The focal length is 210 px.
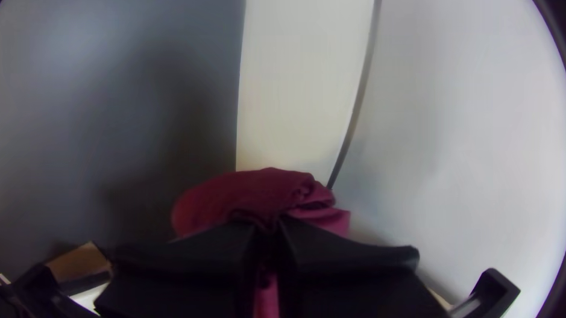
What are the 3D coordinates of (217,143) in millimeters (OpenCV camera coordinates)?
(-322, -80, 987)

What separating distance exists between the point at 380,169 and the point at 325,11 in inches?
18.76

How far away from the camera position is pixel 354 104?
525 millimetres

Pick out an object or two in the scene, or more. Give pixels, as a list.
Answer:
- dark red t-shirt (251, 192)

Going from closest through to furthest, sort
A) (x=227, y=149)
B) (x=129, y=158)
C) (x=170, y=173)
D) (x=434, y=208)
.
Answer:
1. (x=434, y=208)
2. (x=129, y=158)
3. (x=170, y=173)
4. (x=227, y=149)

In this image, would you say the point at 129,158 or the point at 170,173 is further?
the point at 170,173

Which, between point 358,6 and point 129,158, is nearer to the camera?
point 358,6

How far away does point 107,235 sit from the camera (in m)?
0.664

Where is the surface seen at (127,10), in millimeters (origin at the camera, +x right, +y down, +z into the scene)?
(-500, -505, 406)

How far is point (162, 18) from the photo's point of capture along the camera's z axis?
0.519 m

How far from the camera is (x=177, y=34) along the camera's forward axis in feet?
1.958

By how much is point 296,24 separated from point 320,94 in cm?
25.7

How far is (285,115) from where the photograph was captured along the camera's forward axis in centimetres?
75.9

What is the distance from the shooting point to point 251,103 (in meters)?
0.905

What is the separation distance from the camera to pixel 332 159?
63.9cm

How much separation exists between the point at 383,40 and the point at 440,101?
0.638 feet

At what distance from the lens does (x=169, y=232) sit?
96.7 cm

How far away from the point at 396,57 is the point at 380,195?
35.8cm
